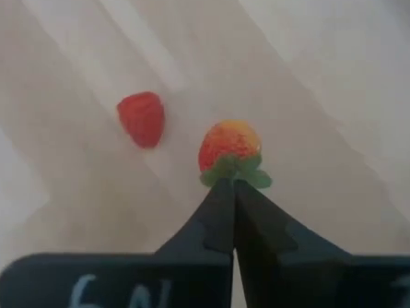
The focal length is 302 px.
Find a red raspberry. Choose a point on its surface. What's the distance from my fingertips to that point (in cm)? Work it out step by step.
Where the fingertips would meet: at (234, 205), depth ≈ 10.9 cm
Red raspberry: at (142, 118), depth ≈ 14.2 cm
Forward = object depth − fingertip depth = 14.2 − 10.9 = 3.3 cm
Right of the fingertips ≈ -4.0 cm
Down from the fingertips ≈ -3.5 cm
Total distance = √(forward² + right² + down²) = √(3.3² + (-4.0)² + (-3.5)²) = 6.3 cm
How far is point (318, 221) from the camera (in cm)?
16.0
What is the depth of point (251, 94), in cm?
16.1
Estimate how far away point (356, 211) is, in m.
0.162
